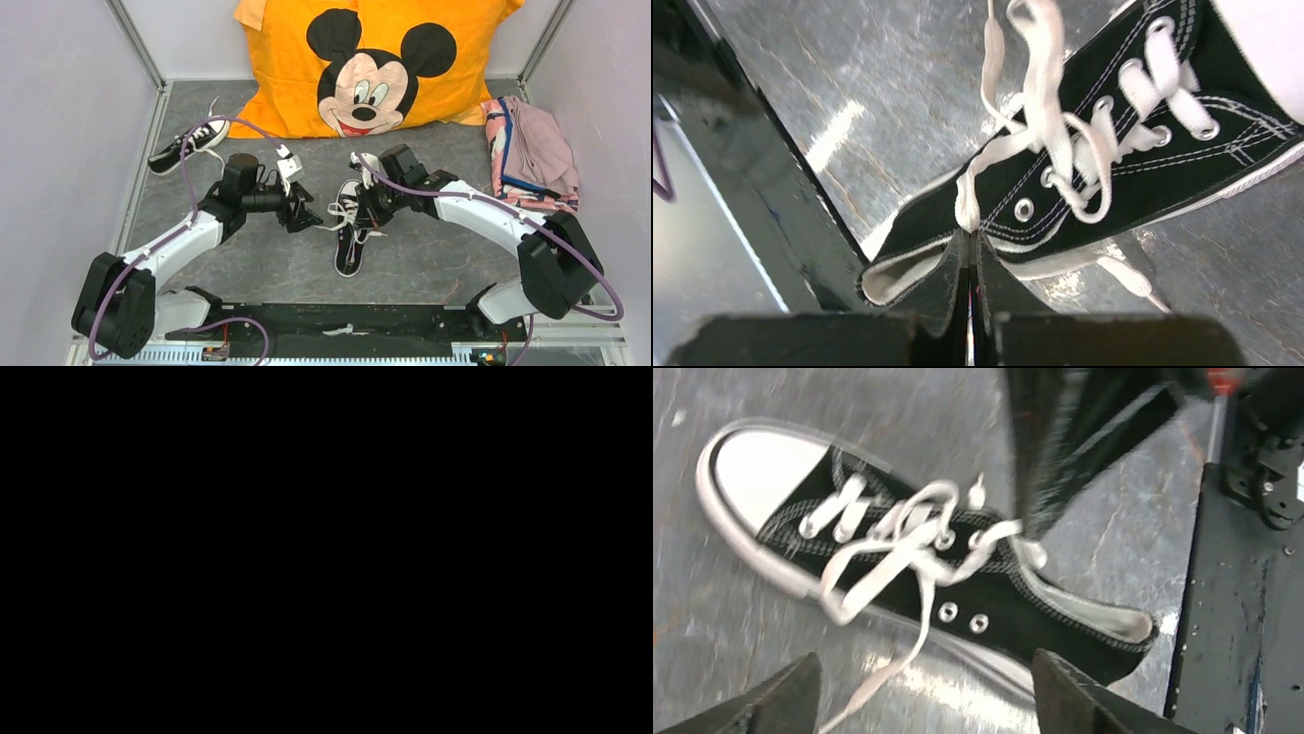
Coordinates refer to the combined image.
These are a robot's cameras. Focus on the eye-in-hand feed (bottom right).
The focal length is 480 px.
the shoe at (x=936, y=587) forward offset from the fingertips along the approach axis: 3 in.
